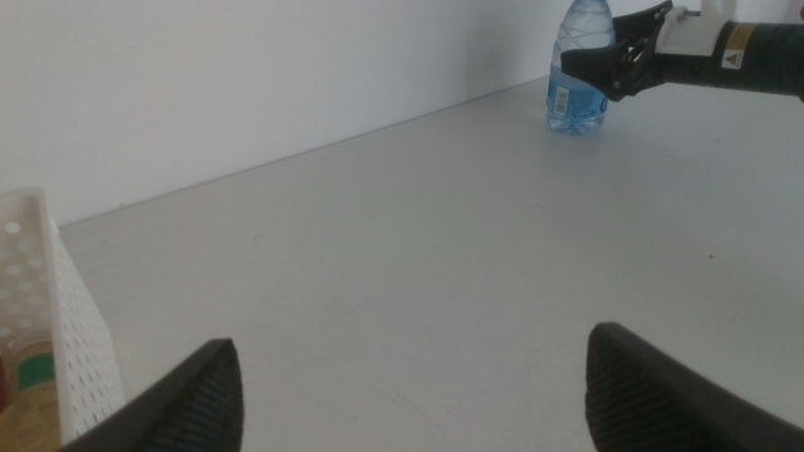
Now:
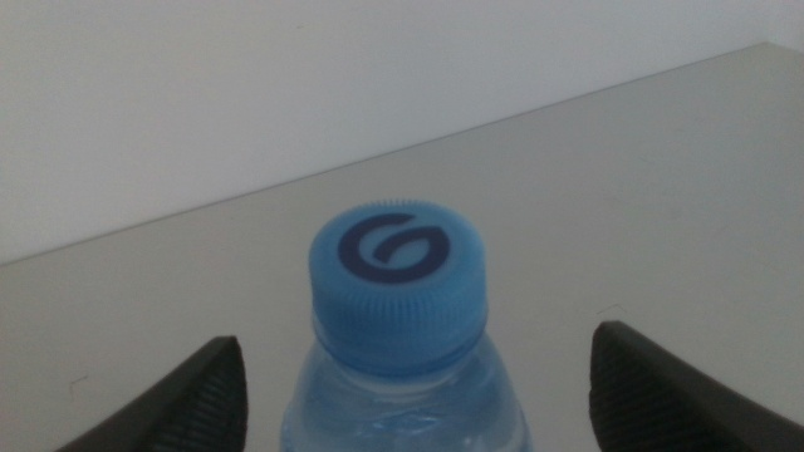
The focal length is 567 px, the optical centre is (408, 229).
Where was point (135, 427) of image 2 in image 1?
on the gripper
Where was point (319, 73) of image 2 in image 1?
[375, 73]
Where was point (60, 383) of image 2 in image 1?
[255, 249]
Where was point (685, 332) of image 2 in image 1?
[577, 218]
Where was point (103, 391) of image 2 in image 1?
[277, 252]
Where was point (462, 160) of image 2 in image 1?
[469, 120]
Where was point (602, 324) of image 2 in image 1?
on the gripper
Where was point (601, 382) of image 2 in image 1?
on the gripper
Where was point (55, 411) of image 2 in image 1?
[256, 261]
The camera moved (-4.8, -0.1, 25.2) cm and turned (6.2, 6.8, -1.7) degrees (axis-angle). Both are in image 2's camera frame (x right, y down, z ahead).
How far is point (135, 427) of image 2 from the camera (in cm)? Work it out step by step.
Same point in image 1: it moves with the camera, so can't triangulate
Estimated depth: about 8.2 cm
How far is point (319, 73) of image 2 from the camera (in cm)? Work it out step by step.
Same point in image 1: (375, 73)
Lens distortion: small
With the camera's turn undone = (375, 73) rotated by (-6.2, -6.8, 1.7) degrees = (312, 134)
Shift in y = 134 - 73 = 61 px
Pixels from centre = 134 - 229 = -95 px
Depth = (focal length * move down - pixels from centre * move ahead) / shift = (567 * (-0.1) - (-95) * 25.2) / 61 = (-56.7 - (-2394)) / 61 = 2337.3 / 61 = 38.3 cm
